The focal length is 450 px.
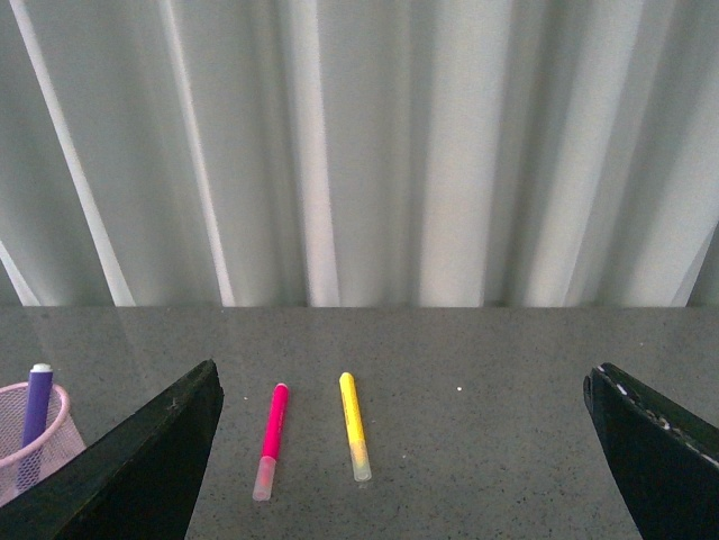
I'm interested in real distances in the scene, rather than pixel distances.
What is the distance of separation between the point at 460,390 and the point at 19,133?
634 mm

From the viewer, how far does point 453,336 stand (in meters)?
0.59

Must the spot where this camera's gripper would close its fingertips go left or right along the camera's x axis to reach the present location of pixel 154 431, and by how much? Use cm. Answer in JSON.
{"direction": "left", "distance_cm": 4.2}

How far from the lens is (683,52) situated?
20.23 inches

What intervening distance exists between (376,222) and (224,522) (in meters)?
0.39

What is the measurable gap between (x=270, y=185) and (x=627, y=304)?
1.821ft

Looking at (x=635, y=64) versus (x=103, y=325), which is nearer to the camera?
(x=635, y=64)

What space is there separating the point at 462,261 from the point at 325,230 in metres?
0.19

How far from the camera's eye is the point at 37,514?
0.06 m

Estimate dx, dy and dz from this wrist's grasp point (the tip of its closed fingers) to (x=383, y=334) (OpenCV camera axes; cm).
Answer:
(2.3, 5.6, 49.5)

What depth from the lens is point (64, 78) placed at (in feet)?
1.63

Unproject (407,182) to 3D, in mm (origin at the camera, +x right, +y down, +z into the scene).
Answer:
(63, -124, 599)

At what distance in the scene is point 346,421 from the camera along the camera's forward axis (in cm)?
45.6

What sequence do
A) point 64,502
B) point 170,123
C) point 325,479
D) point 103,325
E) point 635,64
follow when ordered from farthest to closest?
point 103,325 → point 170,123 → point 635,64 → point 325,479 → point 64,502

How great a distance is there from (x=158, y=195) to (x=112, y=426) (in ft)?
1.02

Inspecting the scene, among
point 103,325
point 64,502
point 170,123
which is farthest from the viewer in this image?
point 103,325

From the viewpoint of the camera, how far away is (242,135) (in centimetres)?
55.3

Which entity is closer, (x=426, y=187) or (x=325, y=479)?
(x=325, y=479)

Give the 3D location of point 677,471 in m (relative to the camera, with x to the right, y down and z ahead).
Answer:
(0.053, 0.033, 0.073)

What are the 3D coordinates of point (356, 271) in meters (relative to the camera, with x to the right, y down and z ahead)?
(-0.005, -0.005, 0.639)

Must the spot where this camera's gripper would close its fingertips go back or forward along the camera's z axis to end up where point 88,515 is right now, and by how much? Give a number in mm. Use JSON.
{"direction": "back", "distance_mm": 41}

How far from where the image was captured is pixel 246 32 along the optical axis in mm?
507

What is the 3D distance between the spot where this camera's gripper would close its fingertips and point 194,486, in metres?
0.05

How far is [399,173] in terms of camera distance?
1.942 ft

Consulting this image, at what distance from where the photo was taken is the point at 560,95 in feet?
1.72

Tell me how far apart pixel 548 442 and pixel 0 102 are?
736 millimetres

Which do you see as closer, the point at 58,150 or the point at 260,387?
the point at 260,387
